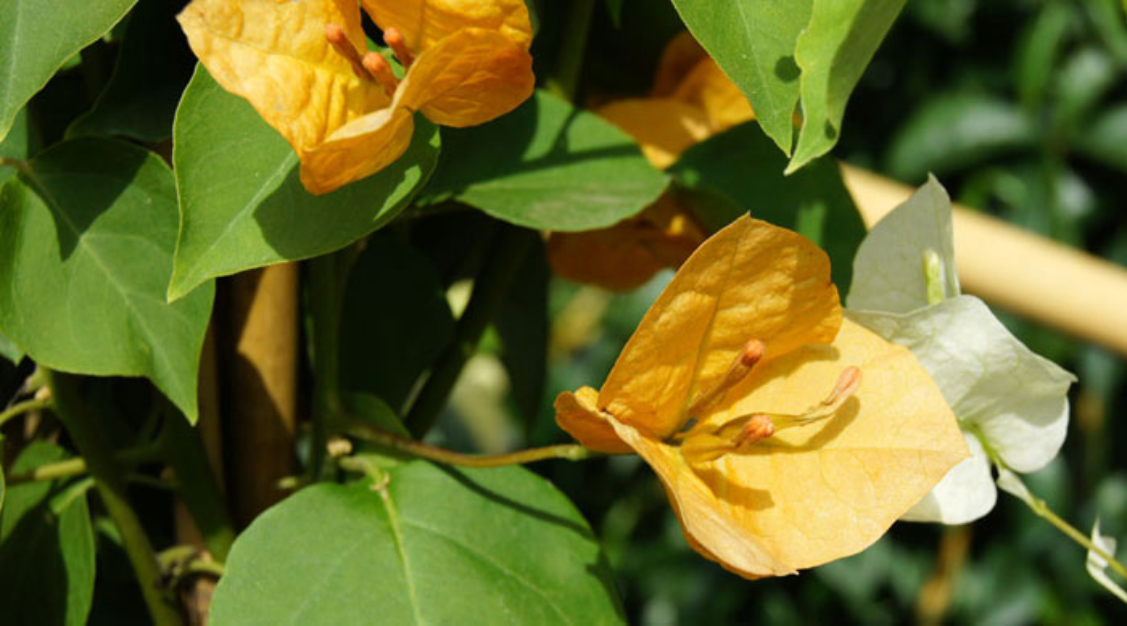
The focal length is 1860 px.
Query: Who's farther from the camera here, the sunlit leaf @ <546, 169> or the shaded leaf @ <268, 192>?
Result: the sunlit leaf
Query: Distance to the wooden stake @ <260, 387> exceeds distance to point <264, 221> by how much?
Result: 5.7 cm
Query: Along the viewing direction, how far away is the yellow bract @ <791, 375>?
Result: 24.8 cm
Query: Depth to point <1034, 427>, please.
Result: 26.3 cm
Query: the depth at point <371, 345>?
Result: 31.2 cm
